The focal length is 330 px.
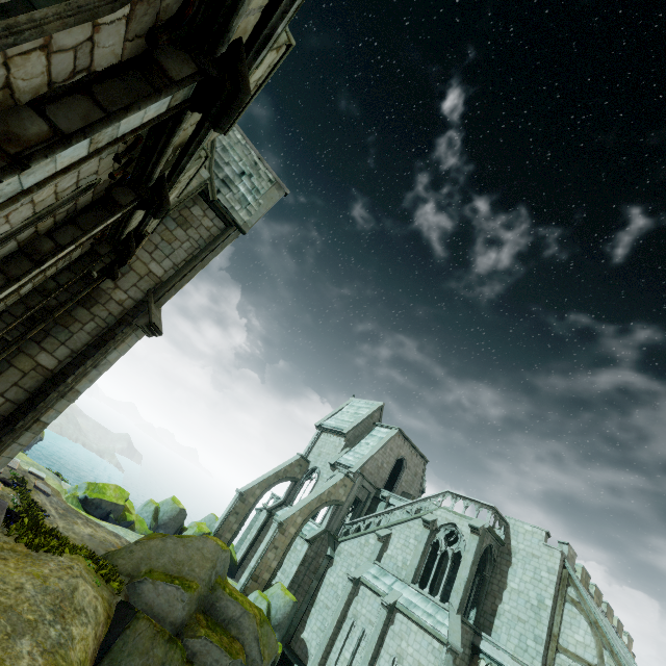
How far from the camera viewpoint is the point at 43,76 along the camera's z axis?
2.25 meters

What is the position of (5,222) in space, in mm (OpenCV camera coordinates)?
(-3624, -1227, 3688)

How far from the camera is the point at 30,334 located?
10.1 metres

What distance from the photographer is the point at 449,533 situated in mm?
24781

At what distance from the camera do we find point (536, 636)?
1862 cm

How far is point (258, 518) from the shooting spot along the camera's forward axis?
34250 mm

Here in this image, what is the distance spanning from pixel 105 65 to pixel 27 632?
14121 millimetres

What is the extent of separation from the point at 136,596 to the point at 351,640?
1367 centimetres

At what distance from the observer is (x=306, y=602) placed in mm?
24938

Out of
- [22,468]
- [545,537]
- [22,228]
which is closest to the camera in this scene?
[22,228]

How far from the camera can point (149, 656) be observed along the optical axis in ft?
39.7

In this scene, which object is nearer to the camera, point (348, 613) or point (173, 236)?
point (173, 236)

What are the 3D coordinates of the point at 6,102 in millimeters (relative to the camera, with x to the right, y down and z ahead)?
(-2176, -1537, 2221)

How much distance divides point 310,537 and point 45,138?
3037cm

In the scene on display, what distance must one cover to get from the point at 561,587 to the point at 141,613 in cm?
2245

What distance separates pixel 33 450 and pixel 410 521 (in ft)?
296

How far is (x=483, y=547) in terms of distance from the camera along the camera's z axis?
70.2 feet

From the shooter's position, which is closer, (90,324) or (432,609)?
(90,324)

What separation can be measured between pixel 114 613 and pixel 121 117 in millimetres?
17906

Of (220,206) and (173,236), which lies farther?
(220,206)

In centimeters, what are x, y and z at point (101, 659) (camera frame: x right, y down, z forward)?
(-784, 1104, 1127)

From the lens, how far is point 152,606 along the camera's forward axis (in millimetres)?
14812

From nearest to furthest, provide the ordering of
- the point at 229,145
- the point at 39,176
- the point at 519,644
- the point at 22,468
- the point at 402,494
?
the point at 39,176 → the point at 229,145 → the point at 519,644 → the point at 22,468 → the point at 402,494
